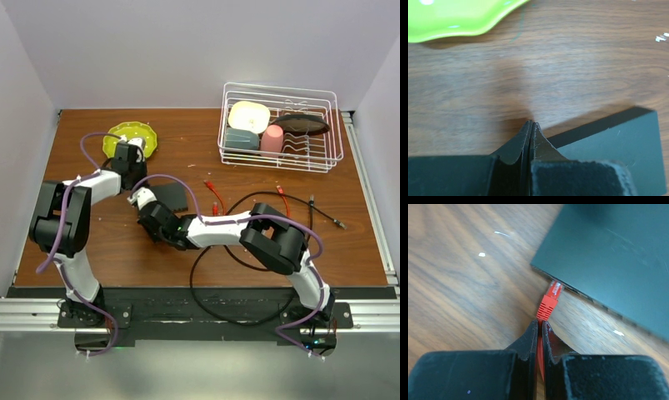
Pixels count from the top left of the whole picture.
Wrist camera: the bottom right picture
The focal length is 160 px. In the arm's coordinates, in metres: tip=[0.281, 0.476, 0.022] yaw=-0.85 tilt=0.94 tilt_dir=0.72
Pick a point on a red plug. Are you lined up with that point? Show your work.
Red plug: pixel (548, 302)
Spot straight below the gripper: (540, 323)
Gap right in the picture ≈ 0.008 m
Gap up in the picture ≈ 0.020 m
Picture right, in the arm's axes = (cos(yaw), sin(yaw)) = (cos(-0.85), sin(-0.85)) = (0.660, -0.751)
Picture up, in the arm's axes = (-sin(yaw), cos(yaw)) = (0.751, 0.660)
Move = gap right * picture right + gap up * picture up = 0.008 * (0.660, -0.751) + 0.020 * (0.751, 0.660) = (0.020, 0.007) m
New position = tip + move = (0.281, 0.476) + (0.020, 0.007) = (0.301, 0.483) m
Length of the move = sqrt(0.020^2 + 0.007^2) = 0.021 m
Lined up (within 0.02 m)? 0.021 >= 0.02, so no
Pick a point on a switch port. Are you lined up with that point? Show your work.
Switch port: pixel (562, 284)
Spot straight below the gripper: (540, 323)
Gap right in the picture ≈ 0.020 m
Gap up in the picture ≈ 0.035 m
Picture right, in the arm's axes = (cos(yaw), sin(yaw)) = (cos(-0.85), sin(-0.85)) = (0.660, -0.751)
Picture up, in the arm's axes = (-sin(yaw), cos(yaw)) = (0.751, 0.660)
Move = gap right * picture right + gap up * picture up = 0.020 * (0.660, -0.751) + 0.035 * (0.751, 0.660) = (0.039, 0.008) m
New position = tip + move = (0.281, 0.476) + (0.039, 0.008) = (0.320, 0.484) m
Length of the move = sqrt(0.039^2 + 0.008^2) = 0.040 m
Lined up (within 0.02 m)? 0.040 >= 0.02, so no
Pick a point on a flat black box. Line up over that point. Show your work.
Flat black box: pixel (612, 253)
Spot straight below the gripper: (540, 323)
Gap right in the picture ≈ 0.065 m
Gap up in the picture ≈ 0.064 m
Picture right, in the arm's axes = (cos(yaw), sin(yaw)) = (cos(-0.85), sin(-0.85)) = (0.660, -0.751)
Picture up, in the arm's axes = (-sin(yaw), cos(yaw)) = (0.751, 0.660)
Move = gap right * picture right + gap up * picture up = 0.065 * (0.660, -0.751) + 0.064 * (0.751, 0.660) = (0.091, -0.007) m
New position = tip + move = (0.281, 0.476) + (0.091, -0.007) = (0.372, 0.469) m
Length of the move = sqrt(0.091^2 + (-0.007)^2) = 0.091 m
Lined up before the move (within 0.02 m)? 0.091 >= 0.02, so no
